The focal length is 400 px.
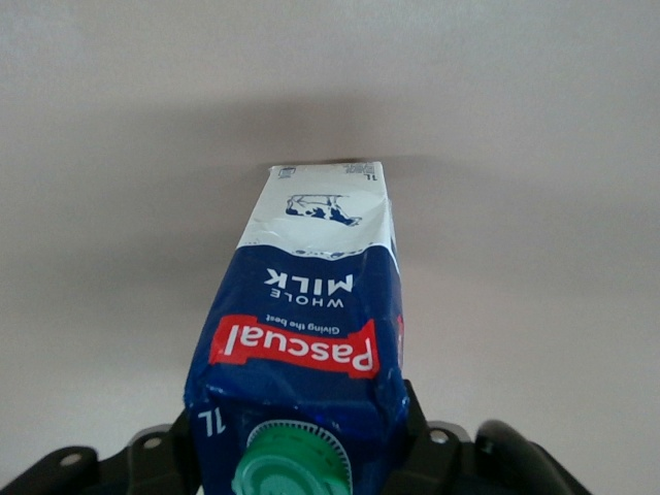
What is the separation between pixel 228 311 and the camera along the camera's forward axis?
5.39 inches

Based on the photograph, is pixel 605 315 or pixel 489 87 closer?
pixel 489 87

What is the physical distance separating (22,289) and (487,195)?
0.435 meters

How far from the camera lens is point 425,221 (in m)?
0.325

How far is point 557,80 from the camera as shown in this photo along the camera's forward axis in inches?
10.72

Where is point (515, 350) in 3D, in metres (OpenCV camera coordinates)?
(0.174, 0.096, 0.379)

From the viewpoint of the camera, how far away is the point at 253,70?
28.1 centimetres

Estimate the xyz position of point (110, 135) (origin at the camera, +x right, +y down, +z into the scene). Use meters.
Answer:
(-0.173, -0.089, 0.309)

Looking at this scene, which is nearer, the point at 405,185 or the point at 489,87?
the point at 489,87

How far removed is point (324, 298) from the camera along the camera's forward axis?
14.4 cm

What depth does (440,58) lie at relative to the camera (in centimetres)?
27.0

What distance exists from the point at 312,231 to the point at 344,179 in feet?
0.219

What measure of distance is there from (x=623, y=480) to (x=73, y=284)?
63.0 centimetres

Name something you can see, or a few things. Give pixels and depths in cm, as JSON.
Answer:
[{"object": "green cap", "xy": [294, 460], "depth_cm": 10.4}]

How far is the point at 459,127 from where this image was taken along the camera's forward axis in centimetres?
29.0

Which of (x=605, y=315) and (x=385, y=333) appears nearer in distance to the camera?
(x=385, y=333)

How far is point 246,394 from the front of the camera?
112 mm

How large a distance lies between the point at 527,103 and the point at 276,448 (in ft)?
0.916
